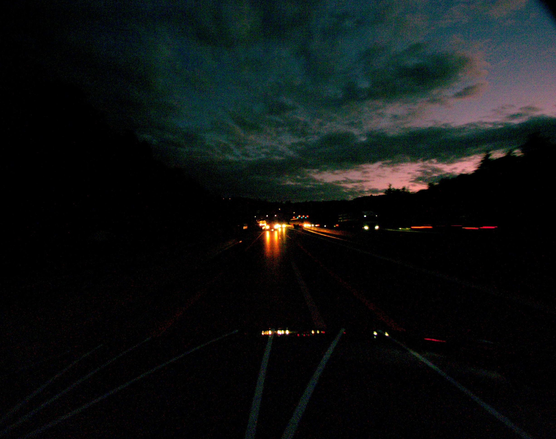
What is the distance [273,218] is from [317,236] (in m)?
25.0

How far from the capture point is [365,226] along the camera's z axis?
39834 millimetres

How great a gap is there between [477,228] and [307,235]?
21755 millimetres

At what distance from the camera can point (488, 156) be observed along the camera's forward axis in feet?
127

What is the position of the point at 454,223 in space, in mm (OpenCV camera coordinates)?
(25449, 661, 30366)

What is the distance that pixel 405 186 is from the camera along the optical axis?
245 ft

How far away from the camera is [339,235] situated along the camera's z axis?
718 inches

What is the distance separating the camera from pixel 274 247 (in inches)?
563

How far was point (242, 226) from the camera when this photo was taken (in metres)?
62.5

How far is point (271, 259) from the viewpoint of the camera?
9.37 metres

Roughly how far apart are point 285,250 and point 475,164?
47.4 m

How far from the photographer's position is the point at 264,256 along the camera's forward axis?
10.5 metres

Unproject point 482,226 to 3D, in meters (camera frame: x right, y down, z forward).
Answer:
(25.42, 0.87, 26.24)

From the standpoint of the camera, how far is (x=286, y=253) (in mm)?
11452

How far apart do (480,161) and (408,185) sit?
3286cm

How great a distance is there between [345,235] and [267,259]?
30.6 feet

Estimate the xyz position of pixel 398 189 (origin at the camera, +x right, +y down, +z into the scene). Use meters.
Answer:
(45.43, -11.32, 79.35)

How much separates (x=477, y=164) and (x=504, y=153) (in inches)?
171
